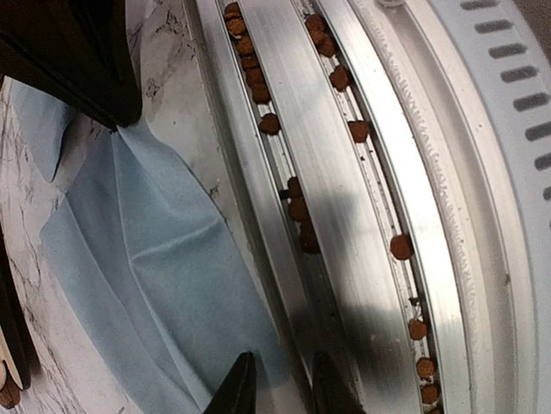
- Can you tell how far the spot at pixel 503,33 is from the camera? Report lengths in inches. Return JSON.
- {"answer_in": 2.8}
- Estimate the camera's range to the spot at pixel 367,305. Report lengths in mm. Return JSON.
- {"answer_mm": 91}
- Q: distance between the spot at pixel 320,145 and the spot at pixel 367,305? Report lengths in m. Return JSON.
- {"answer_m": 0.055}
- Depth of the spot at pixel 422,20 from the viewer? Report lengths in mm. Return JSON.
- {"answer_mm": 80}
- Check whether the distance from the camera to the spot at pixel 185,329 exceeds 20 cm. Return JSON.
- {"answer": false}
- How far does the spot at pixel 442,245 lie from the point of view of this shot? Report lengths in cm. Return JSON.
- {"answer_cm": 8.3}
